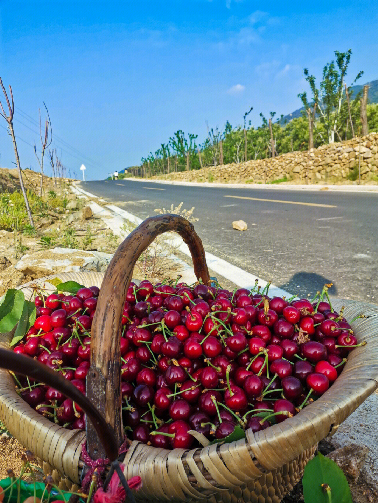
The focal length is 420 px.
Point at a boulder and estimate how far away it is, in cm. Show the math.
Pixel: (62, 262)
Opposite edges: (14, 266), (111, 258)
Size in pixels = sqrt((111 - 14)**2 + (266 - 258)**2) = 97 px
Real size ~ 40.0 cm
Distance = focal length * real size / size in pixels = 420 * 40.0 / 97 = 173.2 cm
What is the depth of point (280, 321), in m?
0.939
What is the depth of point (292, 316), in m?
0.942
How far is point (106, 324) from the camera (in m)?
0.731
